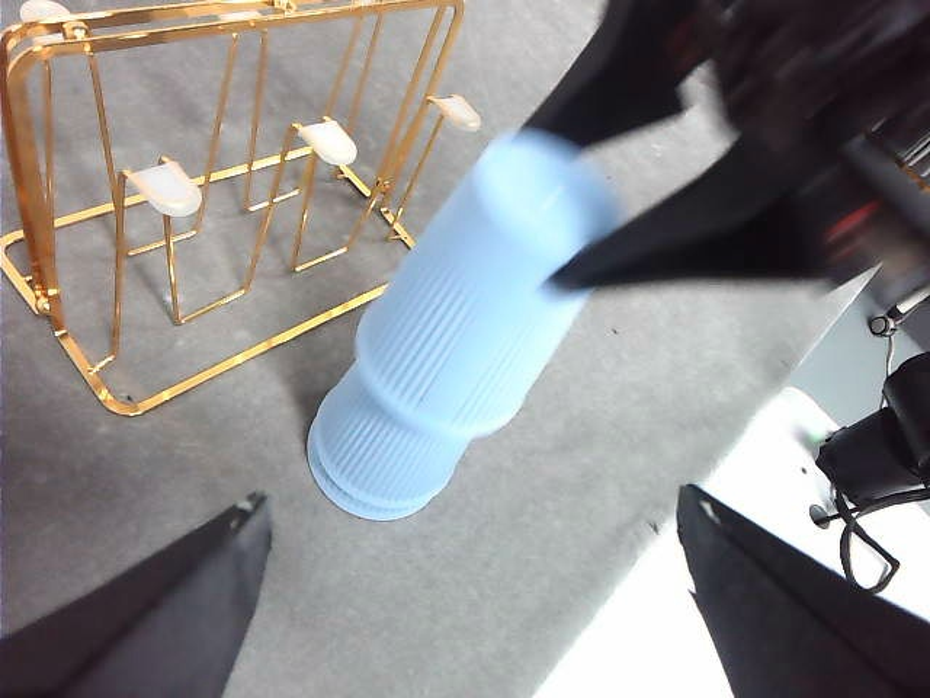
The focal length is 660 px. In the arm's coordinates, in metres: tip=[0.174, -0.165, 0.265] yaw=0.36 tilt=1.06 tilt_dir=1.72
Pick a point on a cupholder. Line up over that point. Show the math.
Cupholder: at (89, 217)
Where the gripper would land: below the image
Offset right in the image ≈ -0.165 m
Offset up in the image ≈ 0.251 m
Image right, in the arm's axes = (cos(yaw), sin(yaw)) = (cos(0.36), sin(0.36)) = (0.936, 0.352)
Image up, in the arm's axes = (-sin(yaw), cos(yaw)) = (-0.352, 0.936)
Move = offset right * image right + offset up * image up = -0.165 * (0.936, 0.352) + 0.251 * (-0.352, 0.936) = (-0.243, 0.177) m
Target = tip + move = (0.174, -0.165) + (-0.243, 0.177) = (-0.069, 0.012) m
Distance to move = sqrt((-0.243)^2 + 0.177^2) = 0.301 m
Lined up before the move (within 0.02 m)? 0.301 >= 0.02, so no
